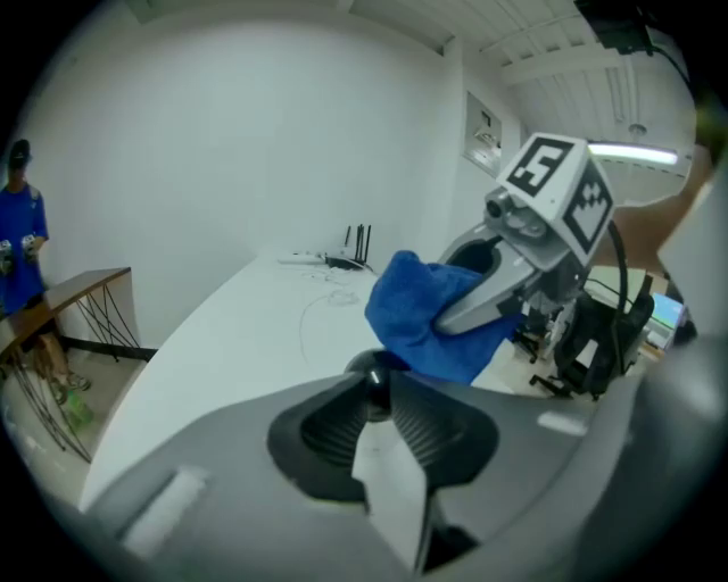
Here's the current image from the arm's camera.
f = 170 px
### I'd like the distance from the camera to pixel (379, 172). Measure in centimeters.
Around 91.4 cm

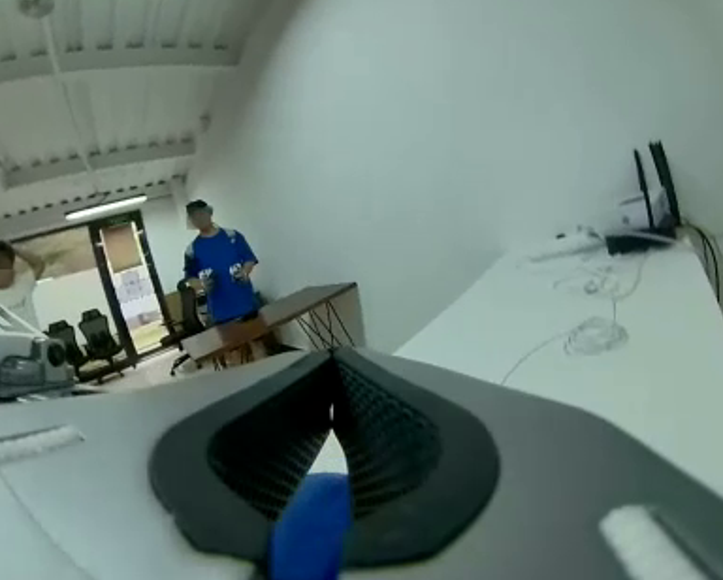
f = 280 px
### I'd like the distance from the camera to pixel (162, 61). Measure in centimeters.
Around 129.2 cm

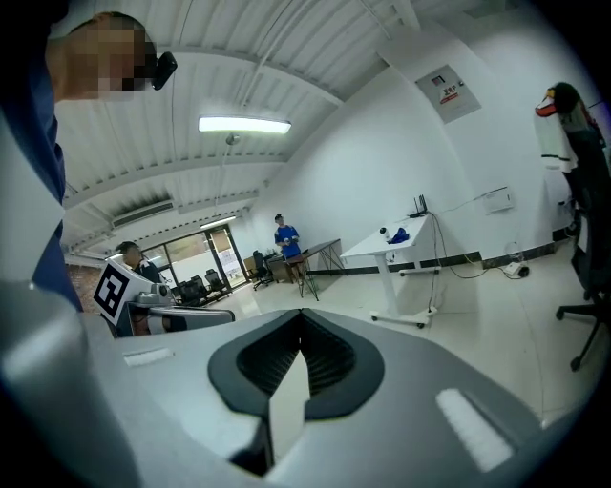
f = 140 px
### I'd like the distance from the camera to pixel (371, 210). Measure in centimeters.
Around 192.9 cm

